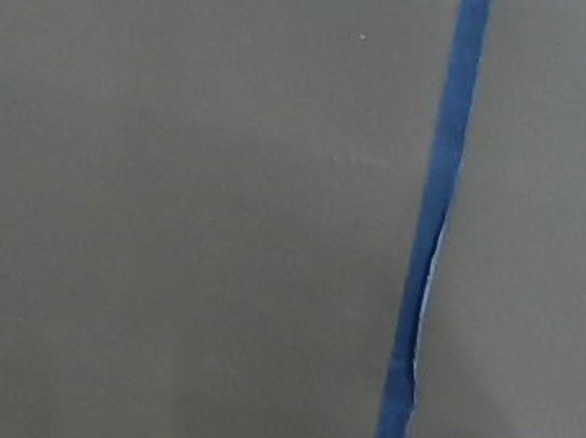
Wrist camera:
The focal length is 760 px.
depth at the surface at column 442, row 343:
219 millimeters
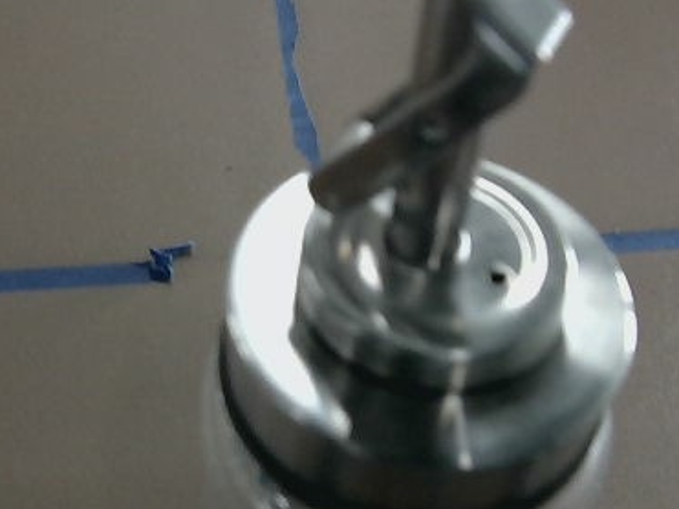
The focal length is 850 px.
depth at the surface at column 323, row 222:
121 millimeters
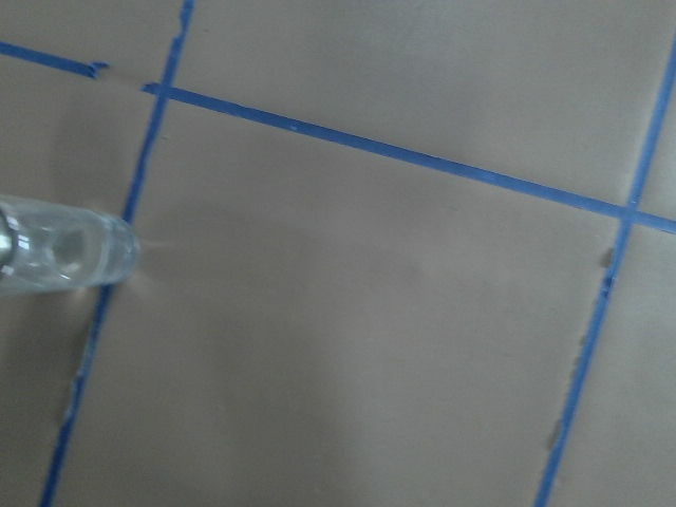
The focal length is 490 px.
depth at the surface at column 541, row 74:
405 millimeters
